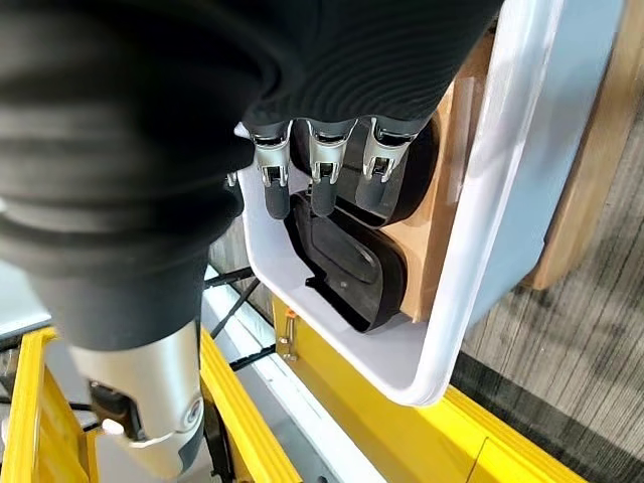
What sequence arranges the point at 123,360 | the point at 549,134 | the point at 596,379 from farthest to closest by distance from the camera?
the point at 596,379 → the point at 549,134 → the point at 123,360

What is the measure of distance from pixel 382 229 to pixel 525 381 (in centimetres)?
51.0

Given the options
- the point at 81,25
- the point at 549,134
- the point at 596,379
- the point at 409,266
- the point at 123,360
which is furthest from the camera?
the point at 596,379

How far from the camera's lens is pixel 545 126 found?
220mm

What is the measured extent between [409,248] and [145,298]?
1.164 feet

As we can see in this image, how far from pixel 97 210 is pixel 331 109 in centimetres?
5.3

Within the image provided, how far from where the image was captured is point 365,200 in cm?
16.7

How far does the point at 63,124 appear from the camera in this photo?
0.04m

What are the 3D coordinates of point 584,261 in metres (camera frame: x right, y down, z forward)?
(0.444, 0.007, 0.504)

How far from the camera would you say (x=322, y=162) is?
0.491 ft

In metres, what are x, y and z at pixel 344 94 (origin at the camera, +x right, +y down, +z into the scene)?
(0.008, -0.035, 0.067)

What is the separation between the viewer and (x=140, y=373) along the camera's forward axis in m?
0.06

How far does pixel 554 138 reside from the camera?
9.48 inches

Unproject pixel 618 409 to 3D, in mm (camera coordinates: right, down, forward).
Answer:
(519, 253, 515)

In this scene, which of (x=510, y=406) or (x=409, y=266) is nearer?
(x=409, y=266)

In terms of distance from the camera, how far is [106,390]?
62 mm

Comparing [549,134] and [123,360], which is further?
[549,134]

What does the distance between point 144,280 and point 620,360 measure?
708 millimetres

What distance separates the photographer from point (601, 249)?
48.1cm

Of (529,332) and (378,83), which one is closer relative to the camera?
(378,83)

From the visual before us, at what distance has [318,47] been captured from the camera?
0.175 feet

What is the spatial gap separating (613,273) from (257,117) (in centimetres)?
62.6

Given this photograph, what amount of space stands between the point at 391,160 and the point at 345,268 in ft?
0.99
